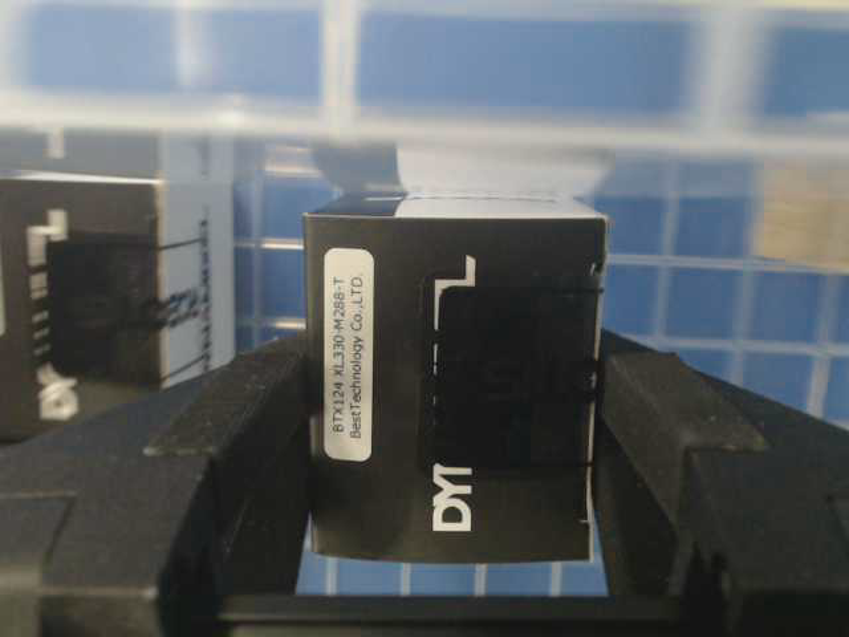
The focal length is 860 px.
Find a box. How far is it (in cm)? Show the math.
Pixel: (453, 308)
Opposite edges: (310, 374), (594, 385)
Apparent size = sqrt((594 - 310)^2 + (385 - 374)^2) = 284 px
True size ≈ 4.4 cm
Distance = focal length * true size / apparent size = 860 * 4.4 / 284 = 13.3 cm
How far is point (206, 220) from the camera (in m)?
0.21
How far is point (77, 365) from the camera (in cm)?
19.0
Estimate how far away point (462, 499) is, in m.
0.14
